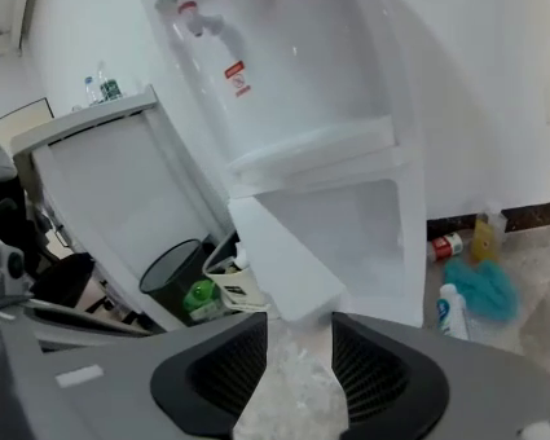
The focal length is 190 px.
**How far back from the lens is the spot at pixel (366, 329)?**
It's about 3.1 inches away.

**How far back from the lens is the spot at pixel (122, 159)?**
It's about 21.4 inches away.

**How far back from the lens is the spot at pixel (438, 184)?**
It's about 15.4 inches away.

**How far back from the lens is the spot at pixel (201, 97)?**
It's about 9.9 inches away.

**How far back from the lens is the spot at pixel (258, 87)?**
It's about 8.8 inches away.

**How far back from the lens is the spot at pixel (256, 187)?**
It's about 11.1 inches away.

